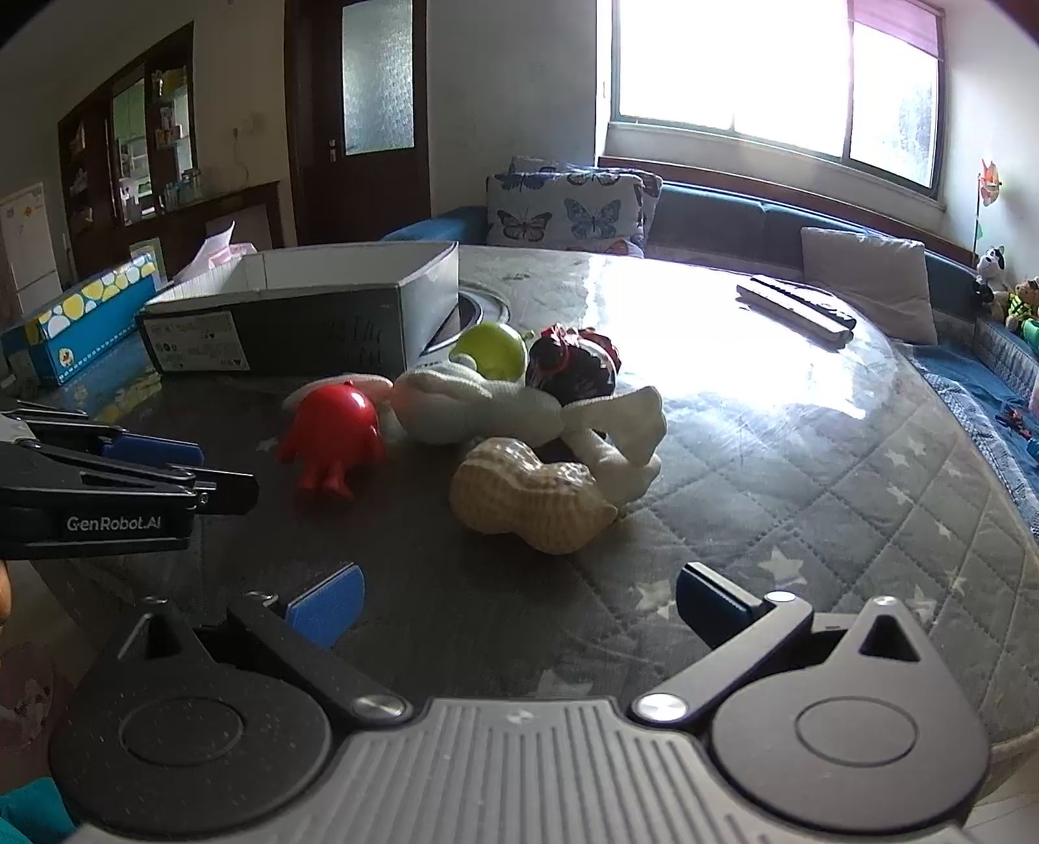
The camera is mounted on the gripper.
Is there more horizontal room between the quilted star-pattern table cover at column 812, row 468 and the right edge of the photo than between it and the left edge?
No.
Is more or less of the open cardboard box at column 293, row 312 found on the photo's right half than on its left half?
Less.
Where should a robot be, left or right of the quilted star-pattern table cover at column 812, row 468, to pull it away from the side edge of the picture it's nearest?
Left.
A rope from the camera is just long enough to reach the tan peanut toy at column 526, row 497. Would it reach the green toy at column 491, row 348 too?
No.
Is the open cardboard box at column 293, row 312's pixel x-coordinate less than half the image width?
Yes.
